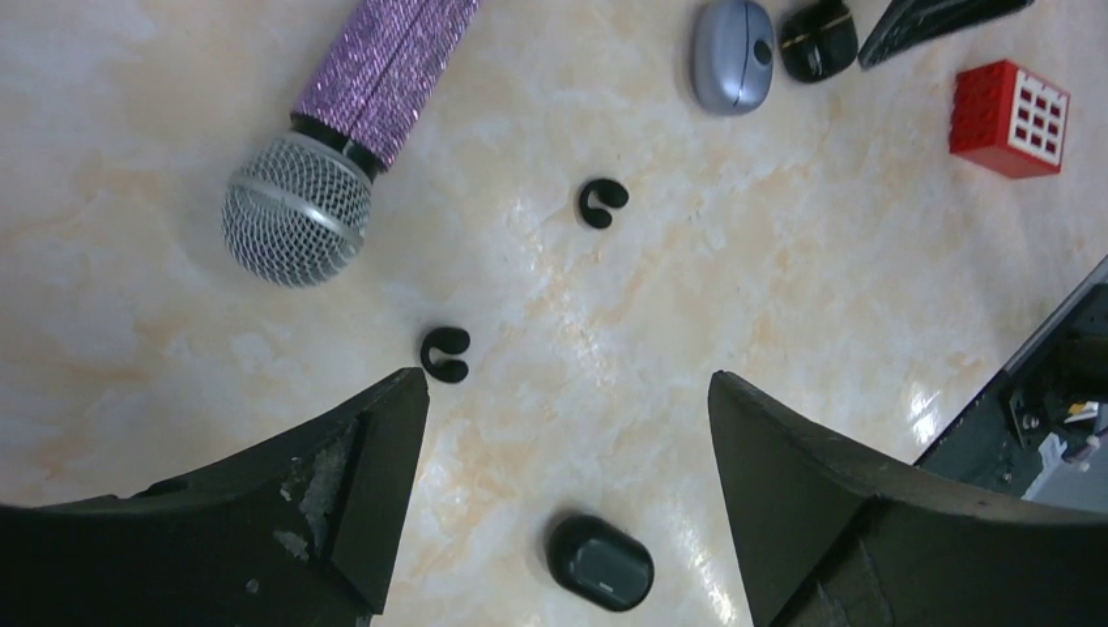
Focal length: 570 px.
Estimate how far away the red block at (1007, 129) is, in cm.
43.0
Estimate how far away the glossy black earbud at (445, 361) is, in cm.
26.9
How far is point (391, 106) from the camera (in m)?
0.212
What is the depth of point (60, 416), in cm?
20.6
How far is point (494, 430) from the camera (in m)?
0.282
